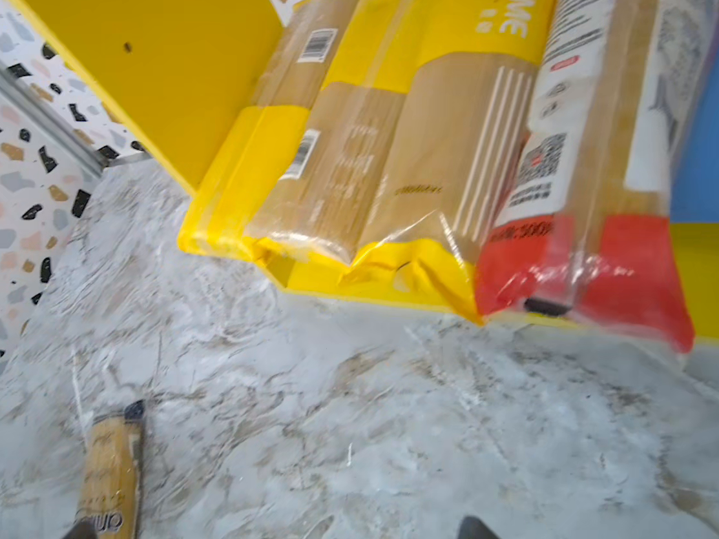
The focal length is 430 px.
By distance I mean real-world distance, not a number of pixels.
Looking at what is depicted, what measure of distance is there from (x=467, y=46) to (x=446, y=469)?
0.902 ft

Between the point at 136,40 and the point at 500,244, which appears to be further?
the point at 136,40

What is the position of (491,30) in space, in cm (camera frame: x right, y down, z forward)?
(7.6, -13.4, 29.2)

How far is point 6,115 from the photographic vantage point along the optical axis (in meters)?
0.679

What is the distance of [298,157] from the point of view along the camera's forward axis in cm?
29.4

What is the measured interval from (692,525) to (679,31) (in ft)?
0.831

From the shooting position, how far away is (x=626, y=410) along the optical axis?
33.0cm

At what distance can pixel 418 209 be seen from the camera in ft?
0.774

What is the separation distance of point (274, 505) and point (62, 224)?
2.321ft

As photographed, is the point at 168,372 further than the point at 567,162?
Yes

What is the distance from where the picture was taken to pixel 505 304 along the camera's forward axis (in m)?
0.211

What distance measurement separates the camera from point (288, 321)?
46.2 cm

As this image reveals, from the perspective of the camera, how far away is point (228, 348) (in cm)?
47.1

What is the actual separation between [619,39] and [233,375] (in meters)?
0.392

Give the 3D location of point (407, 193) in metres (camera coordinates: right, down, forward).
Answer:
(0.023, -0.037, 0.243)

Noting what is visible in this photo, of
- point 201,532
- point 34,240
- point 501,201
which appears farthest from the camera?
point 34,240

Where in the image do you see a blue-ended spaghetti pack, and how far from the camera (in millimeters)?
(110,480), 398 millimeters

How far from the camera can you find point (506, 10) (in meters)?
0.299
